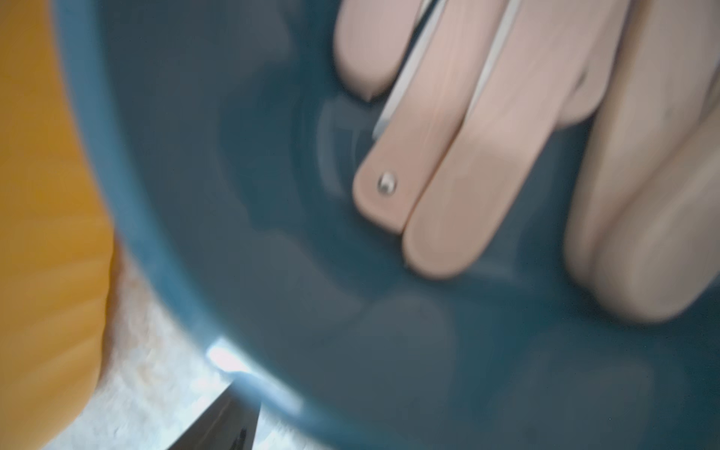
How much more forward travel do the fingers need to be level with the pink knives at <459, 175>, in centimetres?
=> 0.8 cm
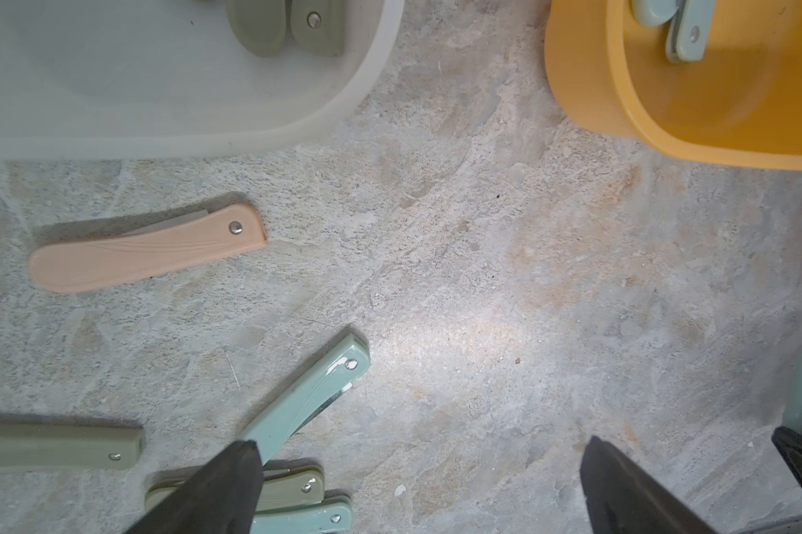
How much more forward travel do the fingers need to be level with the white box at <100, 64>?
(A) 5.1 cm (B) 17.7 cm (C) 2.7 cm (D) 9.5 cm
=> D
